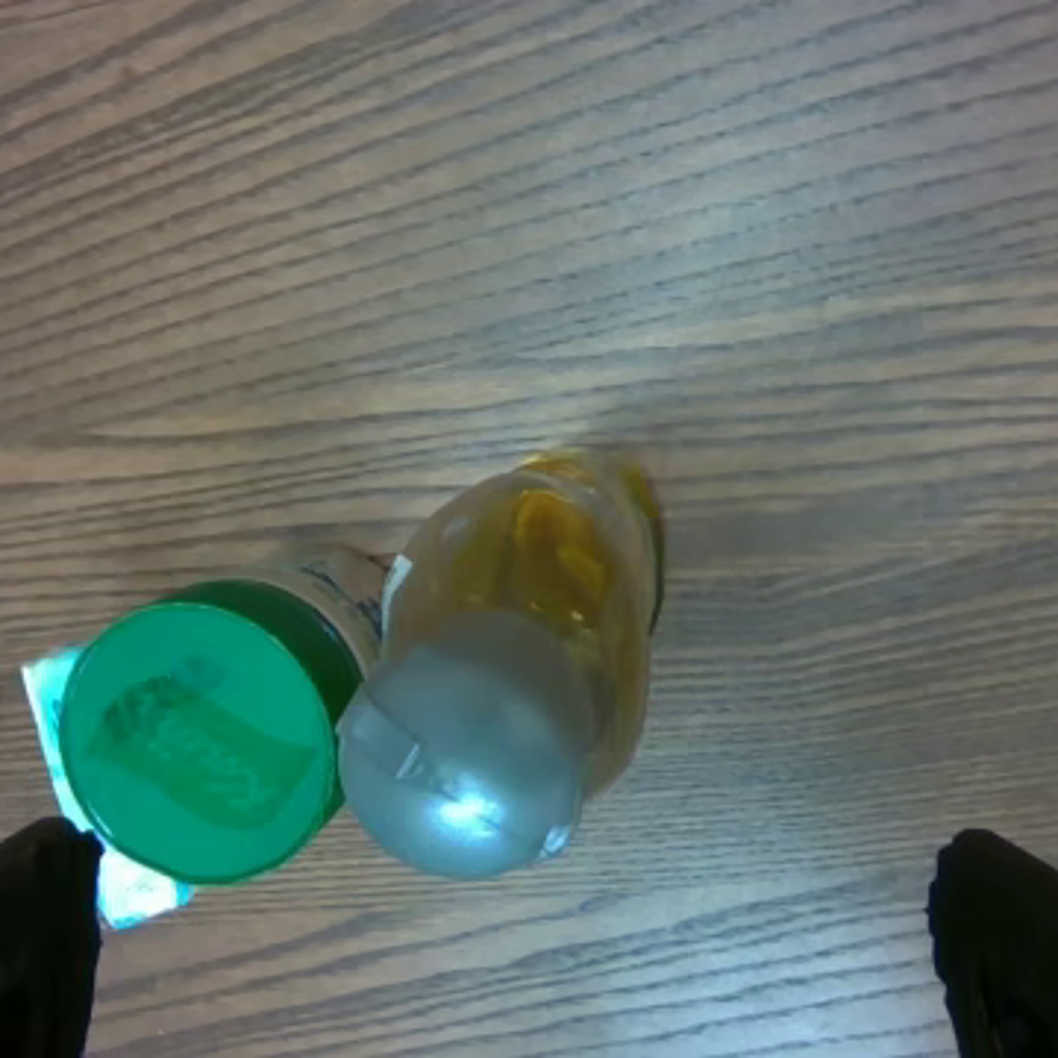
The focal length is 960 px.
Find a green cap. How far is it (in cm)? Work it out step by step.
Position in the image: (216, 677)
Edge pixels: (181, 877), (230, 582)
Span in the image = sqrt((230 - 181)**2 + (877 - 582)**2) = 299 px
Actual span ~ 6.8 cm
Distance from the camera = focal length * actual span / span in the image = 960 * 6.8 / 299 = 21.8 cm
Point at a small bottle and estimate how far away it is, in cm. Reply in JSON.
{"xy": [492, 724], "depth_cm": 11.4}
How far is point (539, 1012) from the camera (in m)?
0.295
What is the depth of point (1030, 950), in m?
0.077
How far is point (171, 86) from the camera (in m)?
0.277
